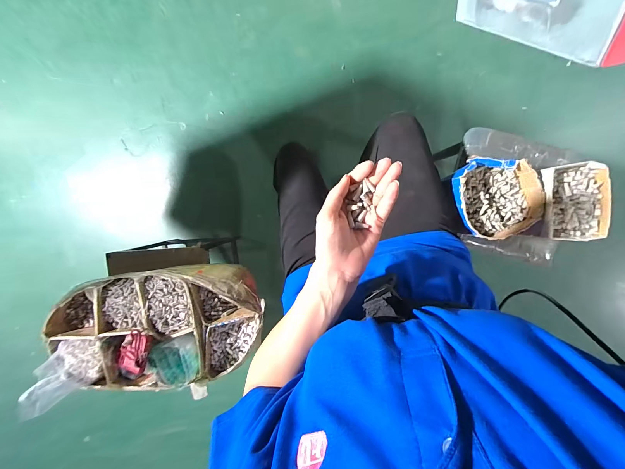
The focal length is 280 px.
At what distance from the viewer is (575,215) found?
0.531 meters

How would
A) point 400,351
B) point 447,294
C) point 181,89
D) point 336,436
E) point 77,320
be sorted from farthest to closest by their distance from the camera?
1. point 181,89
2. point 77,320
3. point 447,294
4. point 400,351
5. point 336,436

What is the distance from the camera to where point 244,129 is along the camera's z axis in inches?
42.44

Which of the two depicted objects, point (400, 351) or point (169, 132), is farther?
point (169, 132)

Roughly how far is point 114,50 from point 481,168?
1.419 metres

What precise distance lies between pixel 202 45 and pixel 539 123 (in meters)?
1.340

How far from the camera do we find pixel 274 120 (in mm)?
1066

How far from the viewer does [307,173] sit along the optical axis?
59.2 cm

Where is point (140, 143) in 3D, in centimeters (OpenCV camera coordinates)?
(-75.0, -39.5, 119.9)

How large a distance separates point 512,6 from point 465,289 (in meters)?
0.369

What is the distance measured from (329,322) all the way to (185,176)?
3.258 feet

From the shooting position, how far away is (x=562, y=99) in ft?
3.342

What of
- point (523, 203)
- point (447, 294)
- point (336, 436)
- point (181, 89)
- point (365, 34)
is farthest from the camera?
point (181, 89)

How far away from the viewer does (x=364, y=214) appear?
32.4cm

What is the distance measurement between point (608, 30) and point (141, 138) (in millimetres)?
1420

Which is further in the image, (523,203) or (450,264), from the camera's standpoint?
(523,203)

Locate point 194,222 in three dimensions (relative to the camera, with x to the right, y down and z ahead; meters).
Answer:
(-0.482, -0.049, 1.126)

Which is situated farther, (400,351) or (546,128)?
(546,128)

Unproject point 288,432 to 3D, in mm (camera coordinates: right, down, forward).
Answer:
(-21, 173, 241)

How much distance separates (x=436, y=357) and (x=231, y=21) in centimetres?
129.9

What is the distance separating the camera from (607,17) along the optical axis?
0.247 meters

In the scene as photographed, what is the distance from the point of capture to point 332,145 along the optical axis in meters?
1.116

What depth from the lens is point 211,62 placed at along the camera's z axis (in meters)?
1.079
